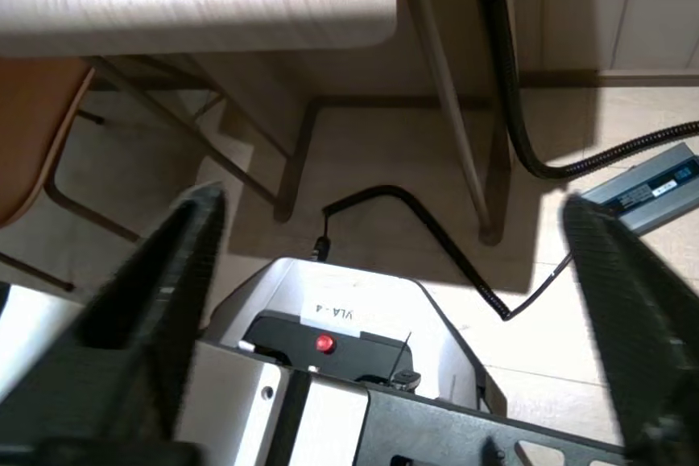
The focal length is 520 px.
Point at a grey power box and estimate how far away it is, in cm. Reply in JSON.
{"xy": [666, 186], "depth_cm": 91.8}
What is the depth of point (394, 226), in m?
1.116
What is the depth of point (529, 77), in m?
1.086
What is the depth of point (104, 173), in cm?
146.0
